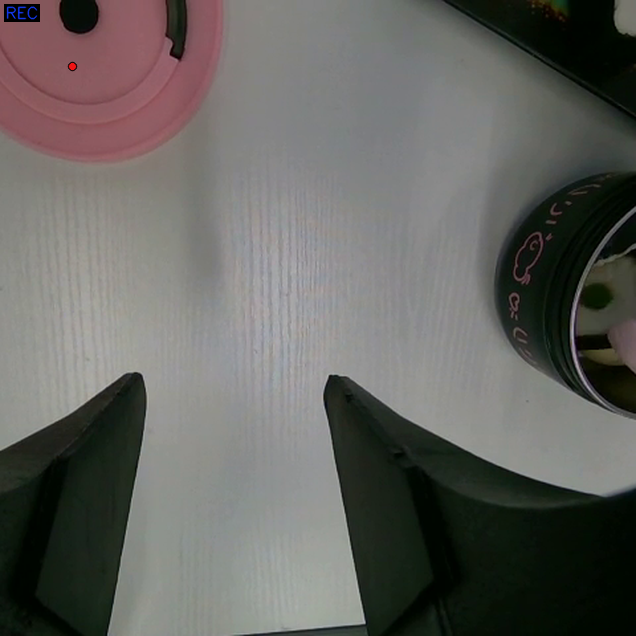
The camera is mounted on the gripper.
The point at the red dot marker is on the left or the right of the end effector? left
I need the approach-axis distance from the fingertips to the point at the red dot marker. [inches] 5.8
